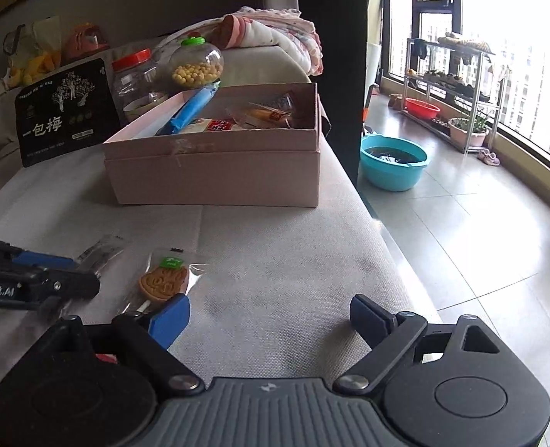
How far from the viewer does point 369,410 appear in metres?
0.047

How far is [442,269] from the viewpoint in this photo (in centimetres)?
92.0

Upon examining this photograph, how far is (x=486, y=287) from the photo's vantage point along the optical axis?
82.6 centimetres

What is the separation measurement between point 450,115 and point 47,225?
2.746 meters

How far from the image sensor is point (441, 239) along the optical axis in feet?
3.428

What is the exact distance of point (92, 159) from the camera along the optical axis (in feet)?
1.271

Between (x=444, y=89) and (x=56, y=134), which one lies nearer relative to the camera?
(x=56, y=134)

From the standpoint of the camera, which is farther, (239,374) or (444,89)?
(444,89)

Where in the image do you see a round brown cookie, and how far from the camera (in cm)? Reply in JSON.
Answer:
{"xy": [165, 282], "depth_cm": 17.7}

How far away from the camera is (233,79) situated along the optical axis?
1.446 ft

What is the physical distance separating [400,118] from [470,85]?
80.4cm

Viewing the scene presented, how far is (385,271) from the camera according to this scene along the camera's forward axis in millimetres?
185

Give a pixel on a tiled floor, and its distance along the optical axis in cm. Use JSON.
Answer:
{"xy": [477, 220], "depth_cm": 112.8}

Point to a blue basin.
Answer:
(392, 161)

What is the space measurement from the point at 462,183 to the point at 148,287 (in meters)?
1.703

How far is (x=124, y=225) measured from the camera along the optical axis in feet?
0.796

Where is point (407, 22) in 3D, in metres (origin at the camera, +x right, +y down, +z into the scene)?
(1.504, -2.270, 2.405)

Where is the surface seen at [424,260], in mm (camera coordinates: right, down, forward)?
(557, 136, 962)

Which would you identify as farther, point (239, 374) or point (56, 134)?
point (56, 134)

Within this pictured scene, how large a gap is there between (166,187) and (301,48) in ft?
1.494
